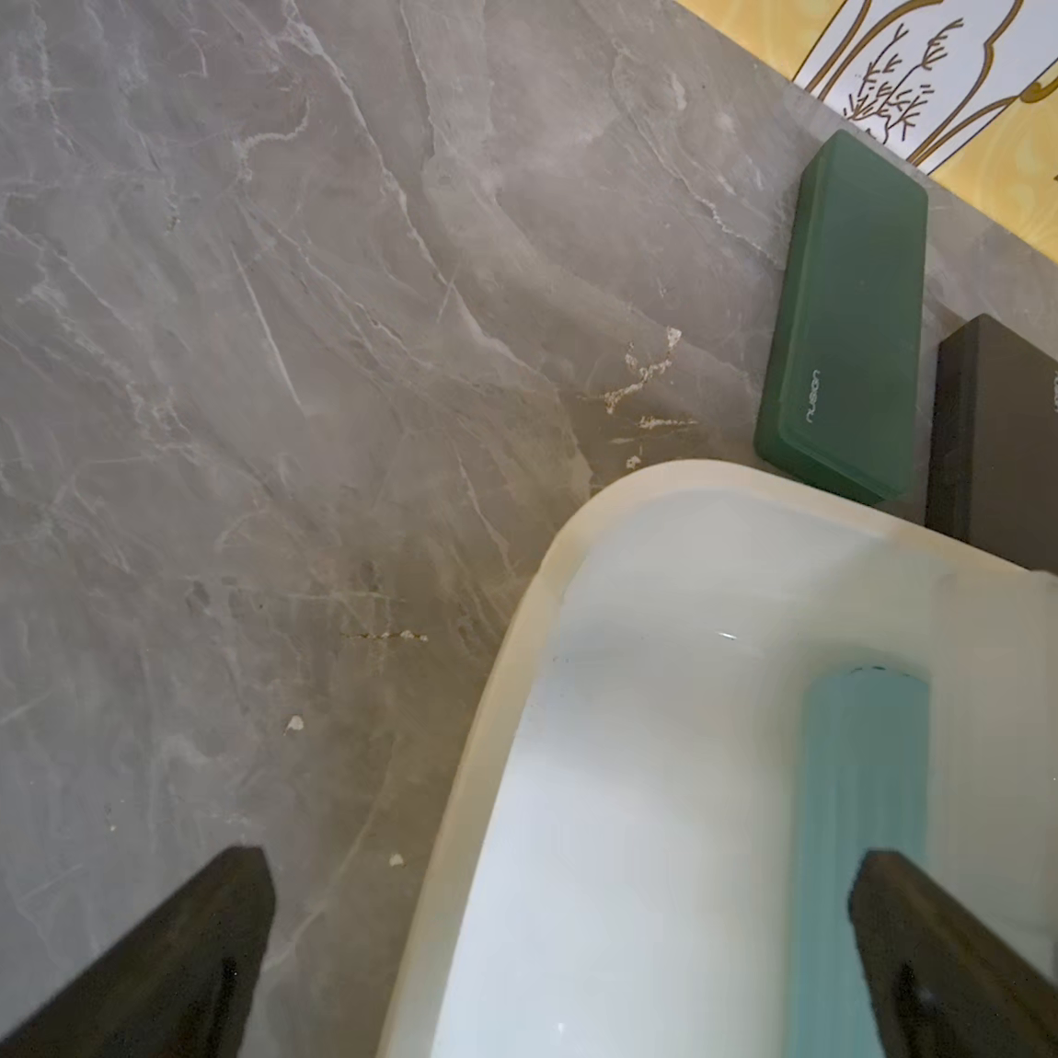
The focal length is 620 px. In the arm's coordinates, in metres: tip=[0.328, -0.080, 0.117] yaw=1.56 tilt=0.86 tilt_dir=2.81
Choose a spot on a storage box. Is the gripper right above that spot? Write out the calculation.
Storage box: pixel (695, 478)
Spot straight below the gripper: (497, 856)
Error right in the image ≈ 0.053 m
Error up in the image ≈ 0.085 m
Image right, in the arm's axes = (cos(yaw), sin(yaw)) = (cos(1.56), sin(1.56)) = (0.011, 1.000)
Image up, in the arm's axes = (-sin(yaw), cos(yaw)) = (-1.000, 0.011)
Move = error right * image right + error up * image up = 0.053 * (0.011, 1.000) + 0.085 * (-1.000, 0.011) = (-0.084, 0.054) m
New position = tip + move = (0.328, -0.080) + (-0.084, 0.054) = (0.244, -0.026) m
Length of the move = sqrt((-0.084)^2 + 0.054^2) = 0.100 m
Lined up (within 0.02 m)? 0.100 >= 0.02, so no
